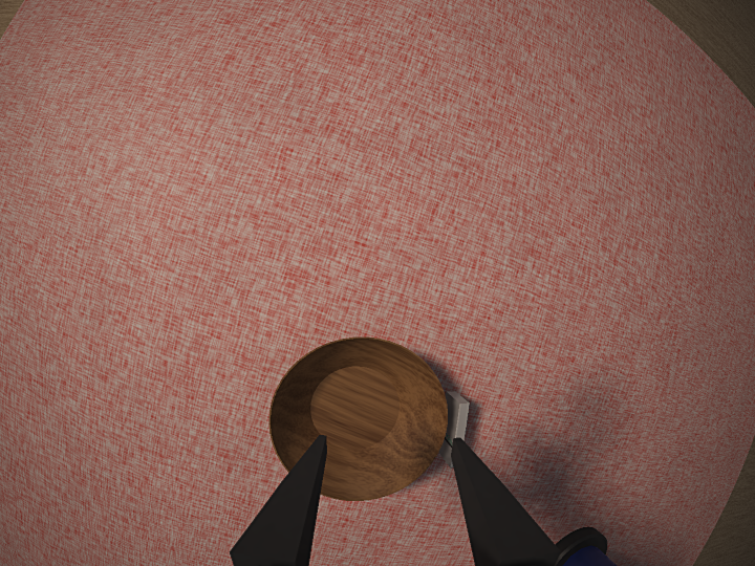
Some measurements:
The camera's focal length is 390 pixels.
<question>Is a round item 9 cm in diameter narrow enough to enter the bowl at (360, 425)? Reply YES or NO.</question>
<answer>YES.</answer>
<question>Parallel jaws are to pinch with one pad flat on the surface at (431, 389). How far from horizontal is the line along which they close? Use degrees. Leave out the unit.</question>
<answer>35</answer>
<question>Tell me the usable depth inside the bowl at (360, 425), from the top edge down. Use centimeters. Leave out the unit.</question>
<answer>4</answer>
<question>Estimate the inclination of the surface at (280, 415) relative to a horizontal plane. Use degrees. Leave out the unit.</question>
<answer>54</answer>
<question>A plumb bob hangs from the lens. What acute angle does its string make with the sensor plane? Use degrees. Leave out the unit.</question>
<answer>81</answer>
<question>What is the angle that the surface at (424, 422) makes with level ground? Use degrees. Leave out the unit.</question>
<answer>51</answer>
